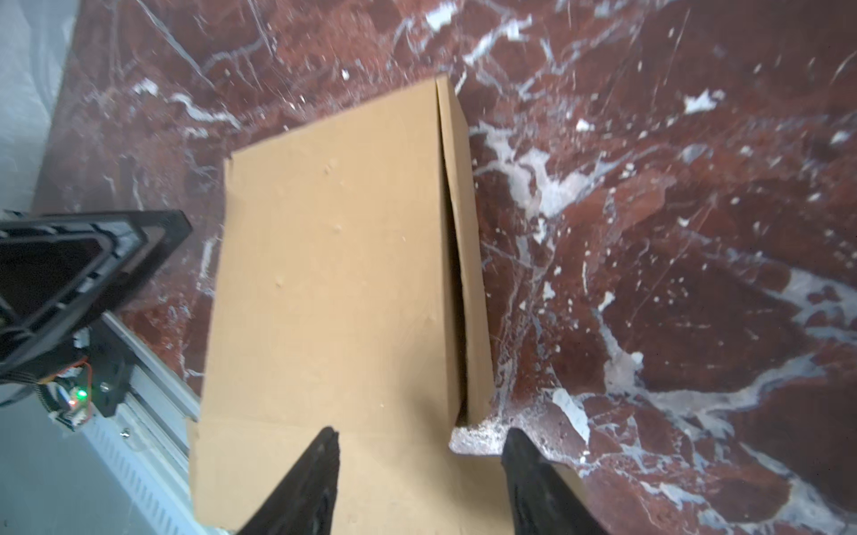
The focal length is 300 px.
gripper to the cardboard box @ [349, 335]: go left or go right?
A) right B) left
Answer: B)
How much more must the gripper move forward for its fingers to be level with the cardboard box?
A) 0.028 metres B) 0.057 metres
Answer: B)
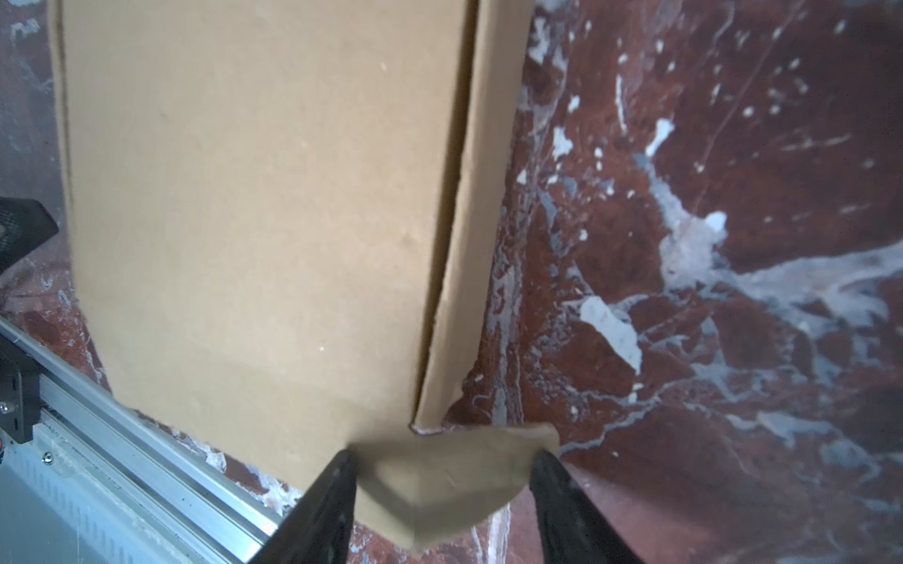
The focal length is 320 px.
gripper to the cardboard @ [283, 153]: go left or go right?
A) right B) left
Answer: B)
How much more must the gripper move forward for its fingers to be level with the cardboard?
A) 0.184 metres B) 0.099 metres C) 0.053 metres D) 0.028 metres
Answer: D)
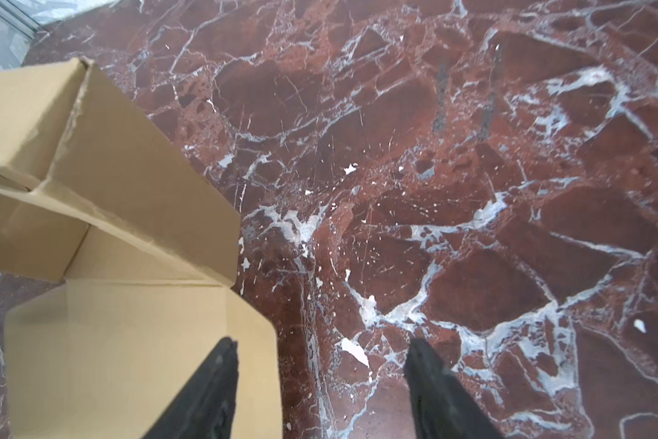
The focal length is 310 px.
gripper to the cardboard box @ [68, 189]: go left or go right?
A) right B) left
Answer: B)
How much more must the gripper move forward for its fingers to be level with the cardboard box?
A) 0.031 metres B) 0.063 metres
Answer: A)
